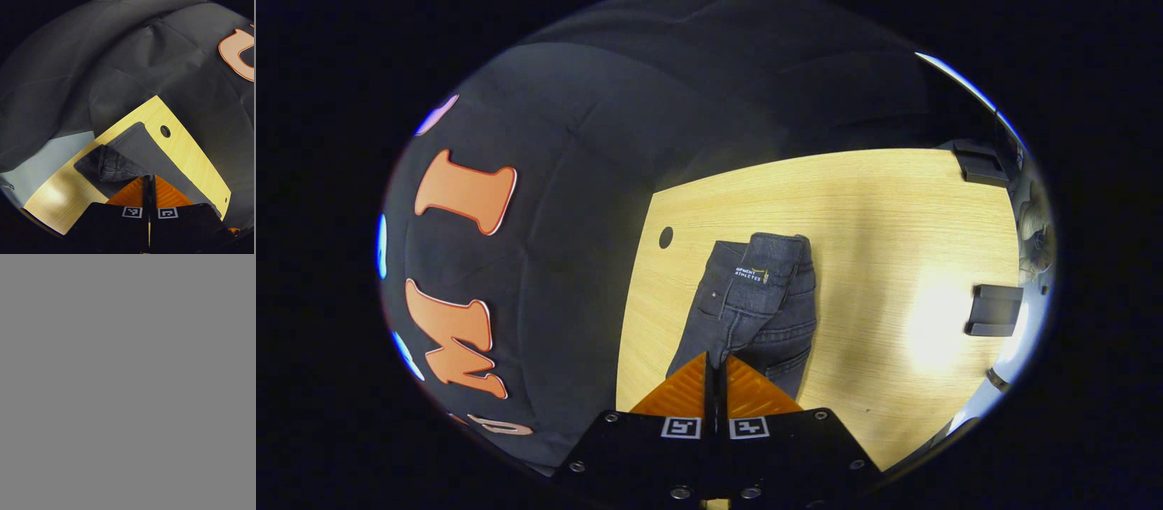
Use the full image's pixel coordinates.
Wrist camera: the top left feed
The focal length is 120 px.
Prompt: Along the viewing direction, how far away is the cloth at 150,148? Round it.
Response: 0.34 m

Prompt: If I drew a straight line from the cloth at 150,148 to the spot at pixel 123,141, how long would it be? Round it.
Response: 0.10 m

Prompt: Which object has the greater depth, the spot at pixel 146,193 or the spot at pixel 79,125?
Response: the spot at pixel 79,125

Prompt: Tell me which of the spot at pixel 123,141 and the spot at pixel 67,144 is more distant from the lens.
Response: the spot at pixel 67,144

Prompt: What's the straight distance from the spot at pixel 146,193 over to the spot at pixel 67,144? Round it.
Response: 1.00 m

Prompt: Estimate depth: the spot at pixel 137,190. Round it.
Response: 0.10 m

Prompt: How far is the spot at pixel 164,203 from me, looking through this camera? Round it.
Response: 0.07 m

